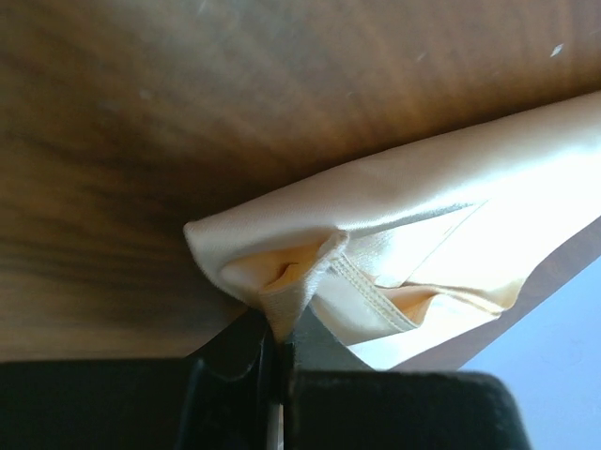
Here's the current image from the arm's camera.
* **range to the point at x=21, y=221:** 3.2 inches.
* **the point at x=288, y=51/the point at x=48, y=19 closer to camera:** The point at x=48, y=19.
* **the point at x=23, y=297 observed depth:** 3.7 inches.
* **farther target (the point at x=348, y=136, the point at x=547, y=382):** The point at x=547, y=382.
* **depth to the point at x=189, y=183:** 3.8 inches.
